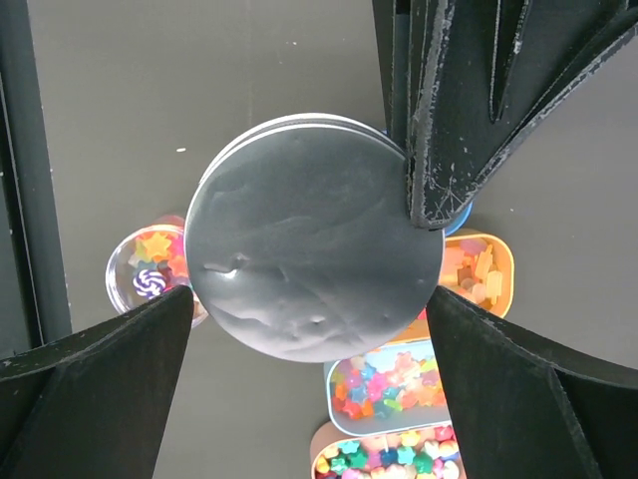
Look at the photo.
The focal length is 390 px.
What distance lies between the round metal lid at [311, 264] and the tips of the gripper? (Unit: cm) Answer in JSON. Answer: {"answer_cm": 2.8}
